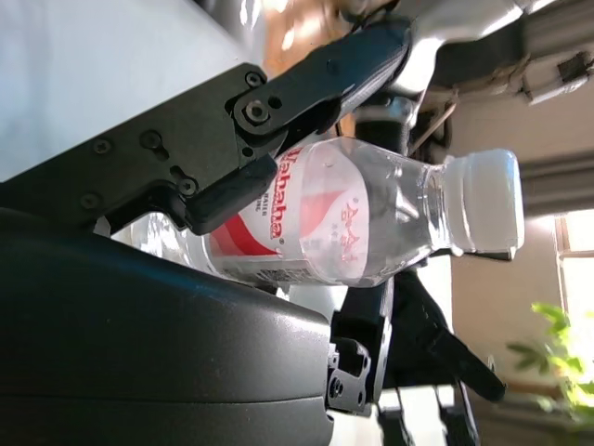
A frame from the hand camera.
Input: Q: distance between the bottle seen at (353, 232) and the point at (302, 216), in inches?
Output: 0.7 inches
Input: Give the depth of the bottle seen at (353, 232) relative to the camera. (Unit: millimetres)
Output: 121 millimetres
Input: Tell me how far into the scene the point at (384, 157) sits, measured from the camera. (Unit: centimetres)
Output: 12.6 centimetres
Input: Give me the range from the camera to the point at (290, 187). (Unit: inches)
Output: 5.1 inches
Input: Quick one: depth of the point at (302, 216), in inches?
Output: 4.9 inches
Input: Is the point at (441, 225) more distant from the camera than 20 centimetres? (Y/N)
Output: N
